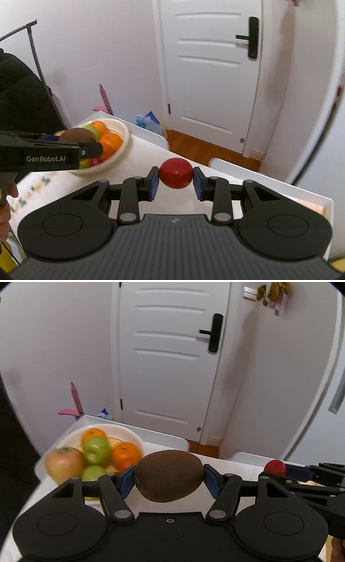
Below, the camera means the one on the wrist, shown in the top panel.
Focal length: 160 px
**Say how far the surface at x=256, y=154 is from the kiwi seen at x=76, y=135.
Options: 279 centimeters | 138 centimeters**
138 centimeters

**Say how far the table seen at x=138, y=165 is from the bowl seen at x=122, y=138.
Options: 9 centimeters | 17 centimeters**
9 centimeters

**Say how far the surface at x=53, y=38 is from the small red round fruit seen at x=175, y=175.
Options: 92 centimeters | 51 centimeters**
92 centimeters

